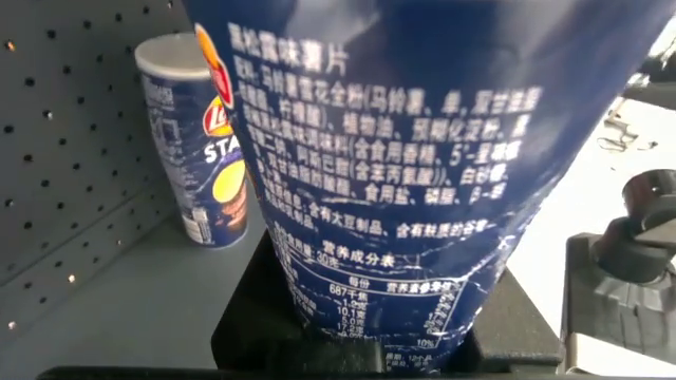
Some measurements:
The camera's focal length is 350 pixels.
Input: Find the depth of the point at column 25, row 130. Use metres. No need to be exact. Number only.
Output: 0.23
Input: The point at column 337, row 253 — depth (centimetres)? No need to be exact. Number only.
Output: 5
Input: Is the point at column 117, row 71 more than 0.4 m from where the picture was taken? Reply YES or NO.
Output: NO
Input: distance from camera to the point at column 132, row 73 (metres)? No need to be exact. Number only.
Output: 0.28
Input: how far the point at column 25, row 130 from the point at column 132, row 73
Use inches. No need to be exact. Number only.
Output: 3
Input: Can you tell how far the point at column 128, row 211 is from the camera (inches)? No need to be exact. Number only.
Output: 13
